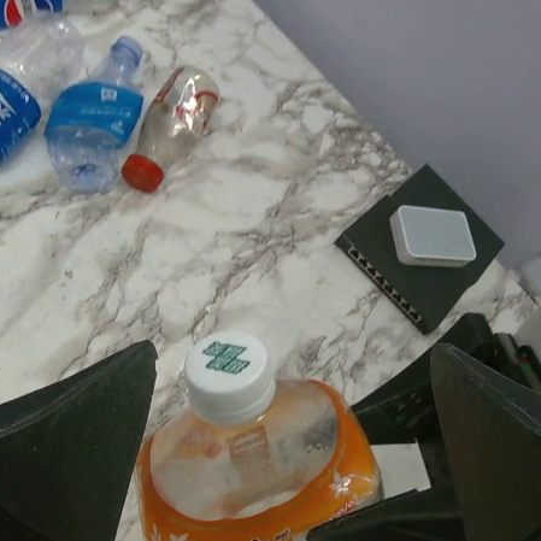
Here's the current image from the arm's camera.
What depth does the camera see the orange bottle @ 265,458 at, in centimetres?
18.1 centimetres

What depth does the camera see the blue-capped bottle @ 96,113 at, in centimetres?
47.3 centimetres

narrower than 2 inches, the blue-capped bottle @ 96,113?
no

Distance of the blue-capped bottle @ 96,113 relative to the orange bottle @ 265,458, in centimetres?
43.1 centimetres

